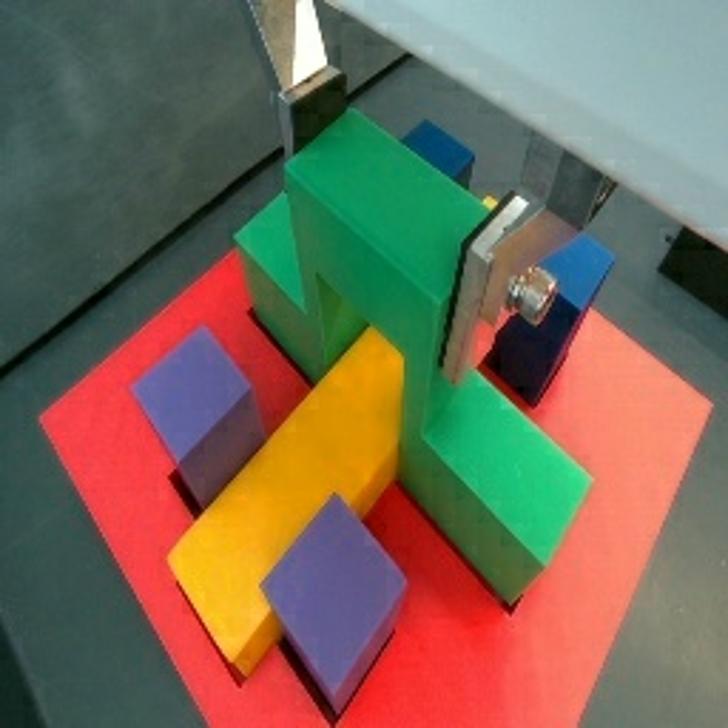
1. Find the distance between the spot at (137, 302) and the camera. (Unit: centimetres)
30.7 centimetres
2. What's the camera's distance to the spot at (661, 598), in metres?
0.226 metres
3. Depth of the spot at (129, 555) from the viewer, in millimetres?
180 millimetres
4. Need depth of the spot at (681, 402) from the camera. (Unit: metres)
0.214 metres
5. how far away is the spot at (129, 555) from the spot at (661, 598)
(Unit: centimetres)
25.5 centimetres
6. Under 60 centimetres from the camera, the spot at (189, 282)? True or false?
true
